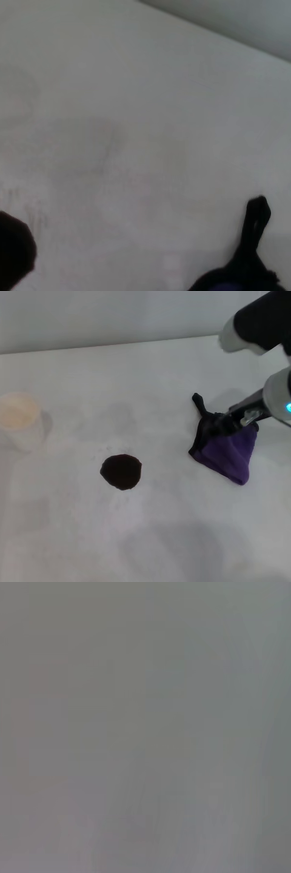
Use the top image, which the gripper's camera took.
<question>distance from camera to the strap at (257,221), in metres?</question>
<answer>About 0.303 metres</answer>
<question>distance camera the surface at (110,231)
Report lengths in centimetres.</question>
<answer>About 29.3 centimetres</answer>
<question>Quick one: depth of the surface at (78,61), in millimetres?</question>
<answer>About 388 millimetres</answer>
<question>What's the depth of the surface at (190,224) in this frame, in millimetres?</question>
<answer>About 299 millimetres</answer>
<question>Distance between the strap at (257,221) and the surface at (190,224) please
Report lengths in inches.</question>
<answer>About 2.2 inches</answer>
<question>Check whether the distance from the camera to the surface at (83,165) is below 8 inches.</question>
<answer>No</answer>
